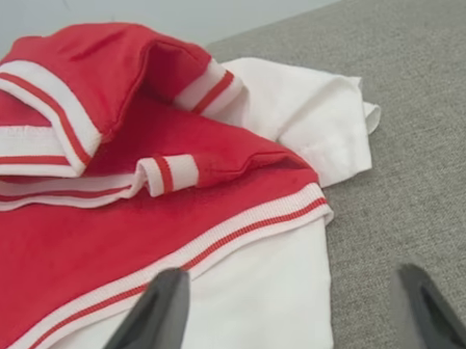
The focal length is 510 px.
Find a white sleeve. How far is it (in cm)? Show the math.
Position in the image: (301, 106)
Endpoints: (221, 109), (367, 137)
Size in the image = sqrt((367 - 221)**2 + (137 - 109)**2) = 149 px
Actual size ~ 5.6 cm
Depth = focal length * actual size / size in the image = 510 * 5.6 / 149 = 19.2 cm
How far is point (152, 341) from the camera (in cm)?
8.5
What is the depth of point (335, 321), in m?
0.159
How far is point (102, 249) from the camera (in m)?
0.188
